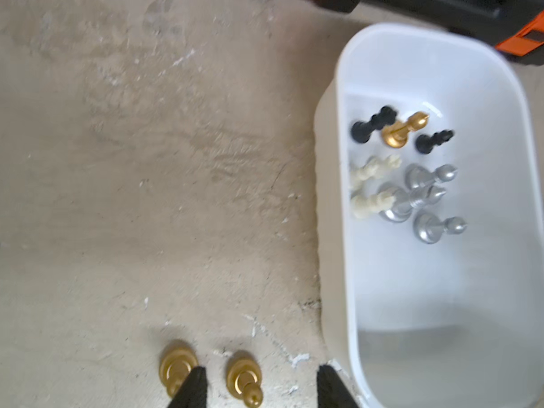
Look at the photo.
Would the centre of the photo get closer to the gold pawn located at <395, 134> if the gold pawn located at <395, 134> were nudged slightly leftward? Yes
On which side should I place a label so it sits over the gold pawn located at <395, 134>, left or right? Right
